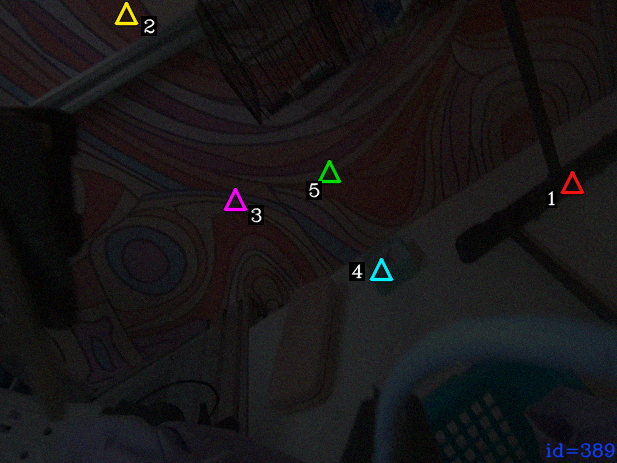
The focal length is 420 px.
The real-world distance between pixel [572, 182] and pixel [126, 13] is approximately 592 millimetres.
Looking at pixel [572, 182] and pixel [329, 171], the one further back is pixel [329, 171].
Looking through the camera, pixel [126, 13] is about 543 millimetres away.
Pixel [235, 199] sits 672 millimetres from the camera.
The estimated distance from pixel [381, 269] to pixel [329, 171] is 181 millimetres.
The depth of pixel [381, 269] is 563 millimetres.
